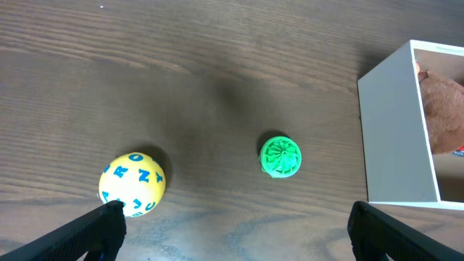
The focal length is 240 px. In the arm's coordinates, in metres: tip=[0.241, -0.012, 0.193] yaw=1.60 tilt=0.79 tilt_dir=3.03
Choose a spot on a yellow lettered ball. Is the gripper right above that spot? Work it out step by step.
Yellow lettered ball: pixel (133, 184)
Going straight down, the gripper lands at: (208, 210)
Offset right in the image ≈ -0.076 m
Offset up in the image ≈ 0.023 m
Image right, in the arm's axes = (cos(yaw), sin(yaw)) = (cos(1.60), sin(1.60)) = (-0.029, 1.000)
Image up, in the arm's axes = (-sin(yaw), cos(yaw)) = (-1.000, -0.029)
Move = offset right × image right + offset up × image up = -0.076 × (-0.029, 1.000) + 0.023 × (-1.000, -0.029) = (-0.021, -0.077) m
New position = tip + move = (0.241, -0.012) + (-0.021, -0.077) = (0.220, -0.089) m
Distance to move = √((-0.021)² + (-0.077)²) = 0.080 m
Lined up (within 0.02 m)? 0.080 ≥ 0.02, so no
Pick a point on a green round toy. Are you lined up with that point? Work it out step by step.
Green round toy: pixel (280, 156)
Going straight down, the gripper lands at: (208, 210)
Offset right in the image ≈ 0.083 m
Offset up in the image ≈ 0.064 m
Image right, in the arm's axes = (cos(yaw), sin(yaw)) = (cos(1.60), sin(1.60)) = (-0.029, 1.000)
Image up, in the arm's axes = (-sin(yaw), cos(yaw)) = (-1.000, -0.029)
Move = offset right × image right + offset up × image up = 0.083 × (-0.029, 1.000) + 0.064 × (-1.000, -0.029) = (-0.066, 0.081) m
New position = tip + move = (0.241, -0.012) + (-0.066, 0.081) = (0.175, 0.069) m
Distance to move = √((-0.066)² + 0.081²) = 0.104 m
Lined up (within 0.02 m)? 0.104 ≥ 0.02, so no
